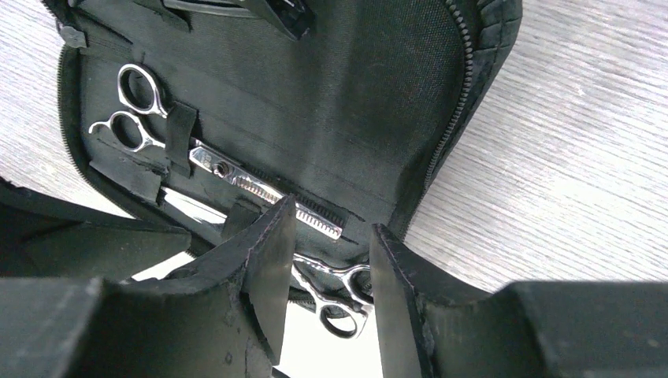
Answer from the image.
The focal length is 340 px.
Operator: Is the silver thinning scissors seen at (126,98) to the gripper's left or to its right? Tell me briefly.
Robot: I'm going with left.
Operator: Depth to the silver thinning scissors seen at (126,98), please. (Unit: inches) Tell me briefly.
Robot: Looks like 7.2 in.
